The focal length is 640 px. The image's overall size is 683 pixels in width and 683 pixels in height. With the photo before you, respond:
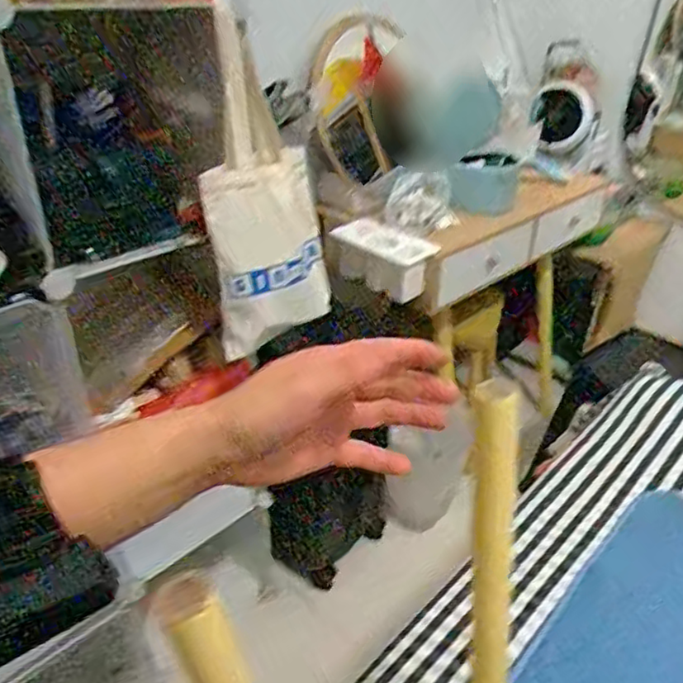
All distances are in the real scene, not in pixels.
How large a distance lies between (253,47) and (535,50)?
1327 mm

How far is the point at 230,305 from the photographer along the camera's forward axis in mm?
936

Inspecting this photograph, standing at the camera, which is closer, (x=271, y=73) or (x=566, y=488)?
(x=566, y=488)

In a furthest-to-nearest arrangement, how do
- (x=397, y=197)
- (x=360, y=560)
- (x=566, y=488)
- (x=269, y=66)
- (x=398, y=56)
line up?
1. (x=398, y=56)
2. (x=360, y=560)
3. (x=397, y=197)
4. (x=269, y=66)
5. (x=566, y=488)

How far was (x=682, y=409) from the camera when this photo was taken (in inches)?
36.20

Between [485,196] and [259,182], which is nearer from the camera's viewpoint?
[259,182]

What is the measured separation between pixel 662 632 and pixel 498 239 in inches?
37.78

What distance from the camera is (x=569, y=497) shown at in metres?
0.796

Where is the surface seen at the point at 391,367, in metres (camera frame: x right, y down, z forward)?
(0.031, 0.016, 0.393)

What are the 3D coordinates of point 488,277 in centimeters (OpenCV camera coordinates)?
(34.4, -15.0, 149.5)

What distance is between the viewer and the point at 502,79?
72.63 inches

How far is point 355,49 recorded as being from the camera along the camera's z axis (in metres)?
1.573

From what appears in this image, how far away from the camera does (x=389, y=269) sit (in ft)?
4.292

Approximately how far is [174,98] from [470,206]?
808 millimetres

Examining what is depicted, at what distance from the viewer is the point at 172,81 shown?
0.923 m

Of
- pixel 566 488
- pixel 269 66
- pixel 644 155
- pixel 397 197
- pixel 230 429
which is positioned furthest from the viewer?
pixel 644 155

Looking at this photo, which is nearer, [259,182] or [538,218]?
[259,182]

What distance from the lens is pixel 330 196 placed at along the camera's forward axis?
1.608 metres

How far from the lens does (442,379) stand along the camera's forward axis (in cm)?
42.0

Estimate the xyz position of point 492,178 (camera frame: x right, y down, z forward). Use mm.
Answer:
(362, -388, 1538)

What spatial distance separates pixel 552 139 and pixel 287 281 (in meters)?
1.178

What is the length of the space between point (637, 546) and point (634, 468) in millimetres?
144

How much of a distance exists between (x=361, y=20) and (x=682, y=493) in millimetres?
1252
